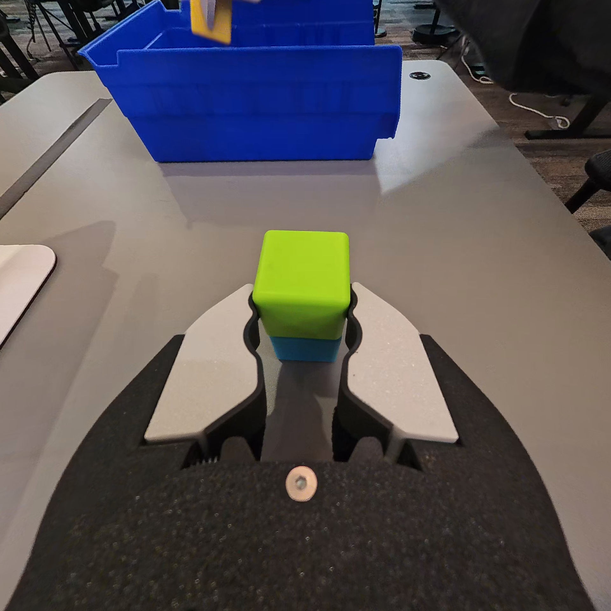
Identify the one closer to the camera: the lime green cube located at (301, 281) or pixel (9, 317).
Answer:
The lime green cube located at (301, 281) is closest.
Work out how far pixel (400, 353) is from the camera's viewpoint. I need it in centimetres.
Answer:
About 8.4 cm from the camera.
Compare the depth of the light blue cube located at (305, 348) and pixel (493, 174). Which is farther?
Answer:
Pixel (493, 174) is the farther one.
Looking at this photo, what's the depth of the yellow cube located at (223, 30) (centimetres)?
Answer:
Estimated at 28.9 cm.
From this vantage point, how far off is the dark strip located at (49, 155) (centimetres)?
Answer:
33.2 cm, roughly.
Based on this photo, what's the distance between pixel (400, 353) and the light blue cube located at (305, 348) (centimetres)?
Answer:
Roughly 7.5 cm.
